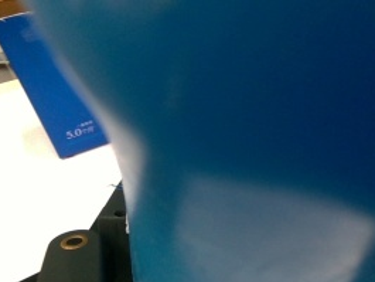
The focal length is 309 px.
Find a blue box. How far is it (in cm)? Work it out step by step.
Pixel: (57, 92)
Edges: (27, 94), (62, 75)
Size in pixels = √((62 - 27)² + (94 - 75)²) = 40 px
Actual size ≈ 4.0 cm
Depth = focal length · actual size / size in pixels = 309 · 4.0 / 40 = 30.9 cm
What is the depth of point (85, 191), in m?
0.339
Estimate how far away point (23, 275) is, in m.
0.273
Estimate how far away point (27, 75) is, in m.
0.303
